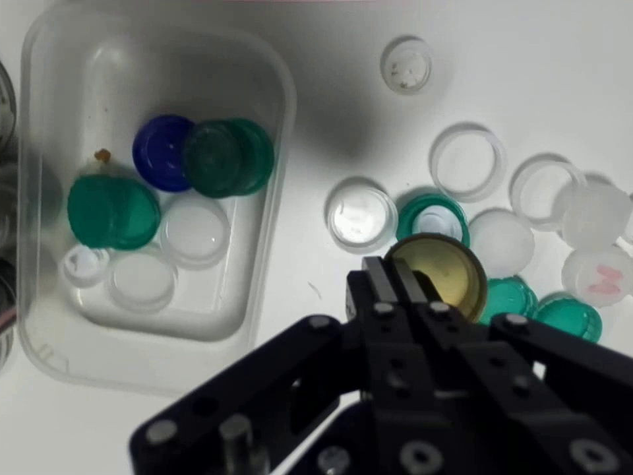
Question: depth from camera for the round brown-gold lid located at [453, 274]
Say it as you would aloud.
Answer: Eighteen centimetres.

Question: What's the distance to the spot at pixel [229, 235] from the camera position? Say it as you would aloud.
Answer: Twenty-six centimetres.

Question: Let me know the depth of the spot at pixel [132, 316]. Say it as you would aloud.
Answer: Twenty-seven centimetres.

Question: Where along the depth axis is the spot at pixel [459, 231], counting from the camera? Say it as you would aloud.
Answer: Twenty-six centimetres.

Question: From where this photo was taken, how far away is the spot at pixel [82, 291]? Say it as you would aloud.
Answer: Twenty-seven centimetres.

